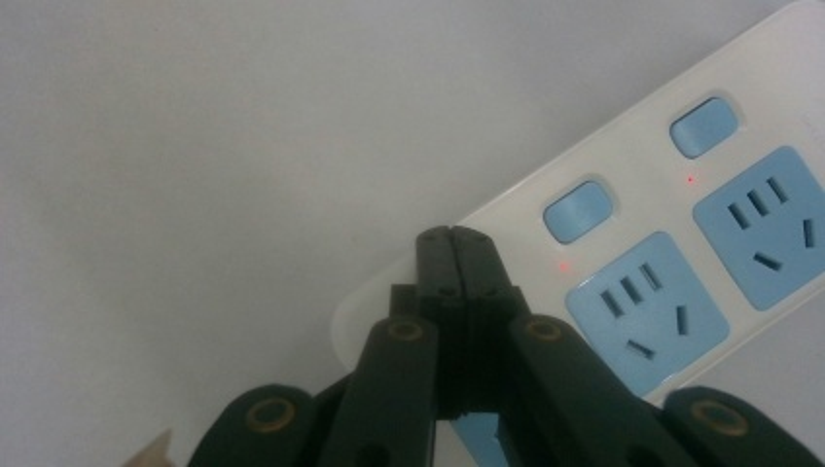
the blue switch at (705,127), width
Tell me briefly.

Around 1 cm, I'd say.

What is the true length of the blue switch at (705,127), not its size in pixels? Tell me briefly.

About 2 cm.

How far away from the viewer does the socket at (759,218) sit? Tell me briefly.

I'd estimate 11 cm.

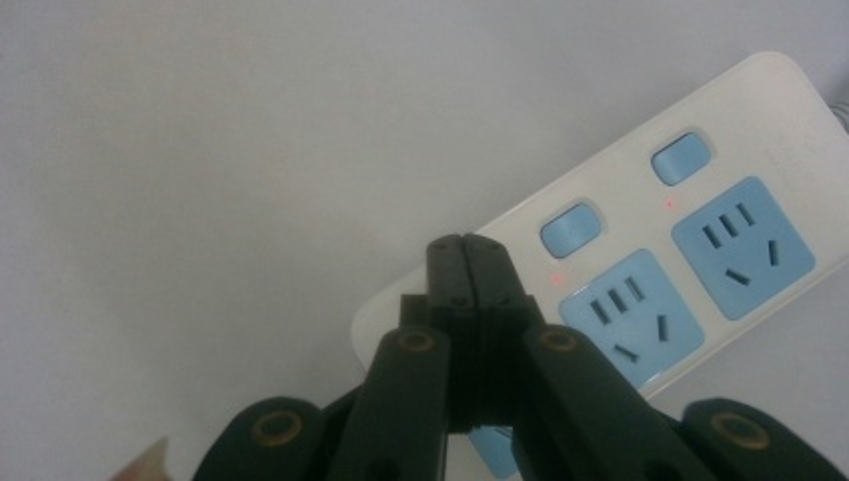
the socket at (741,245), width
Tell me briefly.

Around 3 cm, I'd say.

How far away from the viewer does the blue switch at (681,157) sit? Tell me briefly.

I'd estimate 13 cm.

